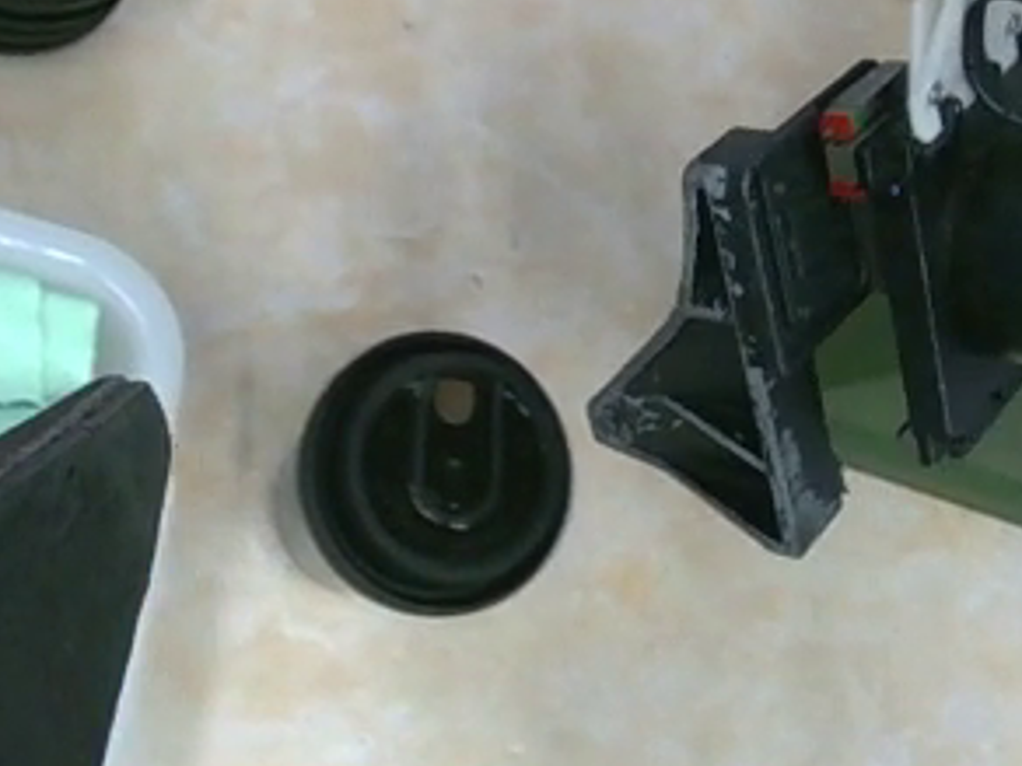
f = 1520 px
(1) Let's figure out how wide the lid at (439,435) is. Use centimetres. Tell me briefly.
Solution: It's about 8.5 cm across.
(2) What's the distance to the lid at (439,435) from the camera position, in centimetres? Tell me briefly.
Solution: It's roughly 46.8 cm from the lens.
